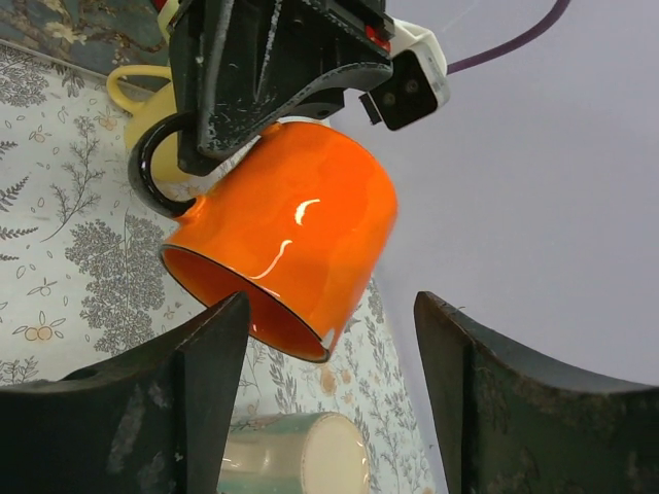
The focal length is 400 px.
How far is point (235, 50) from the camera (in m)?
0.16
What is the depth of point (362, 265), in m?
0.17
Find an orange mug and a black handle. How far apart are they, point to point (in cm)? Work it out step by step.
Orange mug: at (291, 231), depth ≈ 15.2 cm
Black handle: at (140, 179), depth ≈ 14.4 cm
Difference across the image ≈ 5.7 cm
Depth difference = 15.2 - 14.4 = 0.8 cm
Total distance = √(difference across the image² + depth difference²) = √(5.7² + 0.8²) = 5.8 cm
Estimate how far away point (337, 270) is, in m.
0.16
